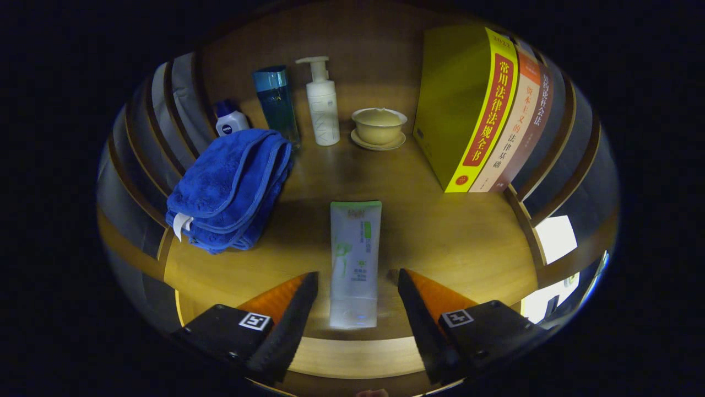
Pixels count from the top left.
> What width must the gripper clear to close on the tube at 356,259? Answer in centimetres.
4.1
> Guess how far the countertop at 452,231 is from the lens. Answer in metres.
0.185
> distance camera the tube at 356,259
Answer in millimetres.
152
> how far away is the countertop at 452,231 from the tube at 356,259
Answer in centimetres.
11.6
